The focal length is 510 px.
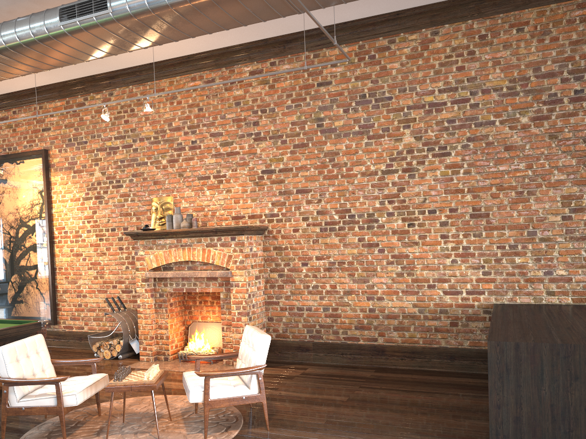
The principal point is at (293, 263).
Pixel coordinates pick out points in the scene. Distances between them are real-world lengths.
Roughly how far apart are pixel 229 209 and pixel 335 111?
80.1 inches

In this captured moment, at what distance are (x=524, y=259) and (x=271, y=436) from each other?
3.59m

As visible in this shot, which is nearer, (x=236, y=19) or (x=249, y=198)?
(x=236, y=19)

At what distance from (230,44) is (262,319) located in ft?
12.5

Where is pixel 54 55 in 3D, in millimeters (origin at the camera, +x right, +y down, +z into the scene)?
(-2461, -2141, 5240)

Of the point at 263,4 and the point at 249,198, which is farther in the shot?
the point at 249,198

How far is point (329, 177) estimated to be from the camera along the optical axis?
6.73 metres

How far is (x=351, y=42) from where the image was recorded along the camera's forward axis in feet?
21.4

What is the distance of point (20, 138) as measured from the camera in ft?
29.1

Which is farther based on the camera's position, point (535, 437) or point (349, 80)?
point (349, 80)

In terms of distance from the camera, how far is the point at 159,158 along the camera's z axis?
7.77m

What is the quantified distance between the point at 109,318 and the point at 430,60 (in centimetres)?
615

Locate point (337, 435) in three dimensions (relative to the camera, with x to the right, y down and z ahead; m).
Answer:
(0.38, 1.47, 4.32)

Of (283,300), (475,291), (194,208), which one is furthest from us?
(194,208)

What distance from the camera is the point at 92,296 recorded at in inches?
331

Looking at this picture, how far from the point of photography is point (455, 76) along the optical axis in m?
6.07

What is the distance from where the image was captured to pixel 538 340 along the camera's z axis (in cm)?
383

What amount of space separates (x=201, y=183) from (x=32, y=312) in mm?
4080

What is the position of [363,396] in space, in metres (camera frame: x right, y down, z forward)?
(0.75, 1.42, 5.35)

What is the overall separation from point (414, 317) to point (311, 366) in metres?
1.51

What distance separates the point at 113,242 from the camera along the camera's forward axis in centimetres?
819

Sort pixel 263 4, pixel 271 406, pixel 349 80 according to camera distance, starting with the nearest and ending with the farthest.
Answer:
1. pixel 263 4
2. pixel 271 406
3. pixel 349 80

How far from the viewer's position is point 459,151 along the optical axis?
6.09 meters
